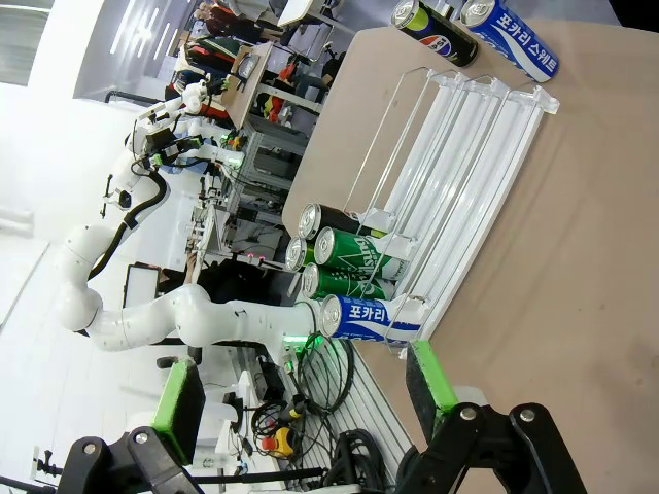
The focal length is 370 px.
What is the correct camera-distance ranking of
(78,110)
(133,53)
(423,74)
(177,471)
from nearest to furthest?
(177,471) < (423,74) < (78,110) < (133,53)

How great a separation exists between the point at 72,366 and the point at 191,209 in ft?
5.723

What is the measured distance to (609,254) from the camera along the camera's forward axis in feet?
0.954

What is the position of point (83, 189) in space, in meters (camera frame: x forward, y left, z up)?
(3.453, 2.705, 0.708)

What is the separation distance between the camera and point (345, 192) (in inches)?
30.57

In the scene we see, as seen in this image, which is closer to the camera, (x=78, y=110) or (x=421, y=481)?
(x=421, y=481)

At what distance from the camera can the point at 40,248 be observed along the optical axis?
3349 mm

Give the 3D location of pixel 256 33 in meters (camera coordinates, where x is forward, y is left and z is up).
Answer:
(4.876, 1.101, 3.317)

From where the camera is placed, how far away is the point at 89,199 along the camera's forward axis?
3.521 metres

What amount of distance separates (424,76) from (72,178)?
4087 mm

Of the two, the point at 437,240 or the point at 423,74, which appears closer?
the point at 437,240

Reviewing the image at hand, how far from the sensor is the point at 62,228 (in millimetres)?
3515

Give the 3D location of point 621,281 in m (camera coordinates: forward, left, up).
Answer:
(0.274, -0.272, -0.025)

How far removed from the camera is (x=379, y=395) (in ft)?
2.517

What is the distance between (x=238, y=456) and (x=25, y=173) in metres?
3.899

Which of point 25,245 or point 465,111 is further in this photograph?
point 25,245

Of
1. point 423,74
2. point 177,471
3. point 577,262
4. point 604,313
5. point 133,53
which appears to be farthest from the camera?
point 133,53

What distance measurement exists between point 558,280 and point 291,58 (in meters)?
4.328

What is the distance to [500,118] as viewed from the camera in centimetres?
43.2

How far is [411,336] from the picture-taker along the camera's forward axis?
48.1 cm

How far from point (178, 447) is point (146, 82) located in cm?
760.0

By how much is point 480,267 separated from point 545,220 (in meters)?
0.103

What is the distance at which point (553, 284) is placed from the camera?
0.343 meters
